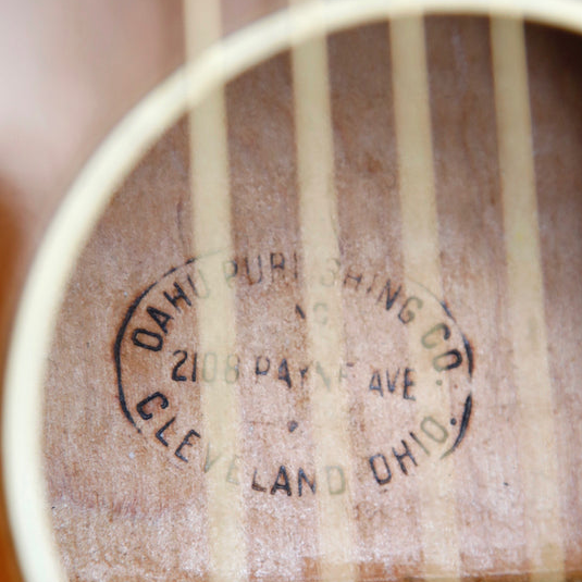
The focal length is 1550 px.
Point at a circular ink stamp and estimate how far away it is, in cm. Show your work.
Location: (284, 370)
Opposite edges: (113, 354), (471, 394)
Size in pixels = sqrt((471 - 113)^2 + (394 - 354)^2) = 360 px
Real size ≈ 4.6 cm
Depth = focal length * real size / size in pixels = 1550 * 4.6 / 360 = 19.8 cm
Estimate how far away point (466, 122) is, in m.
0.205
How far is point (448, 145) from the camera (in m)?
0.204
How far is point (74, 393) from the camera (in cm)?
19.3
